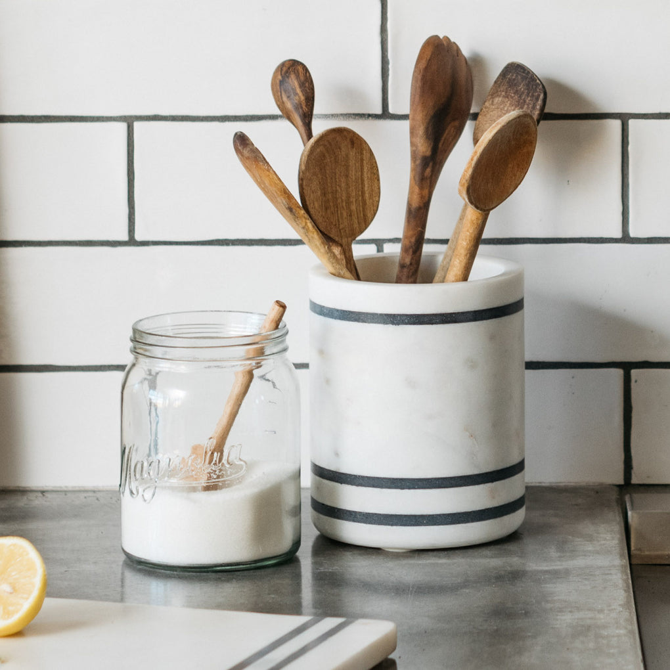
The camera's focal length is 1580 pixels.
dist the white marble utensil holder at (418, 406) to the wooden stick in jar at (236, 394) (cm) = 10
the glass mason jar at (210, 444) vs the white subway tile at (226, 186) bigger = white subway tile
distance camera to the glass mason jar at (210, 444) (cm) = 88
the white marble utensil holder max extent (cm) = 17
